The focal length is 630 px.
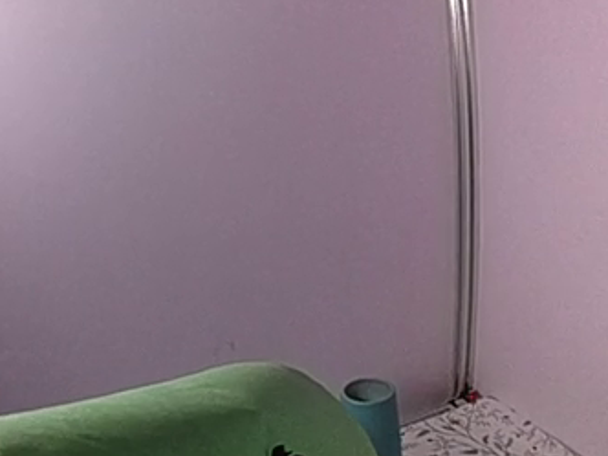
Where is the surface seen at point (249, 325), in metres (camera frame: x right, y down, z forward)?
(-0.084, 0.153, 0.974)

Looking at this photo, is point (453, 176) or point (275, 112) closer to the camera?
point (275, 112)

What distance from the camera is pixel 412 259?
1.07 meters

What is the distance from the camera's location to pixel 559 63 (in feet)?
2.70

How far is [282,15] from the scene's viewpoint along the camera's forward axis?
2.858 ft

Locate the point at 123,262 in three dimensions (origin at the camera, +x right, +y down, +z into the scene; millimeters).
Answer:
(-256, 52, 864)

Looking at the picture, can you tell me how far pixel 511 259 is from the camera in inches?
39.80

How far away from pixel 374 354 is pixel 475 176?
1.171 ft

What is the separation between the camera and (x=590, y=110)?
0.79 m

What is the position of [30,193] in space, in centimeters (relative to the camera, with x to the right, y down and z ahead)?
(-36.8, -4.2, 78.5)

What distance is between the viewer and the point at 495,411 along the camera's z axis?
3.526 ft

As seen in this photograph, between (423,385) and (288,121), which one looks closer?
(288,121)

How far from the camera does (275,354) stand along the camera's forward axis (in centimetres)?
100.7

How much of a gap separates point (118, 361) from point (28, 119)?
38.0 centimetres

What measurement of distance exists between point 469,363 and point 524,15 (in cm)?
65.2

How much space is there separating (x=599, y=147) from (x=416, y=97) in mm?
323

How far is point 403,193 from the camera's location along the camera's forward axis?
1032 millimetres

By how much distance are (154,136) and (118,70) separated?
4.13 inches

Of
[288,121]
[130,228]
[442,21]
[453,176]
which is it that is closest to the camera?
[130,228]

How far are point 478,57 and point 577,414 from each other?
1.992 feet

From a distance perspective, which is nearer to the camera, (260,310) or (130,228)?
(130,228)

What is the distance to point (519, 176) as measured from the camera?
0.96m

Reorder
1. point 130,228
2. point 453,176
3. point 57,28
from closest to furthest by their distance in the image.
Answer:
point 57,28 < point 130,228 < point 453,176
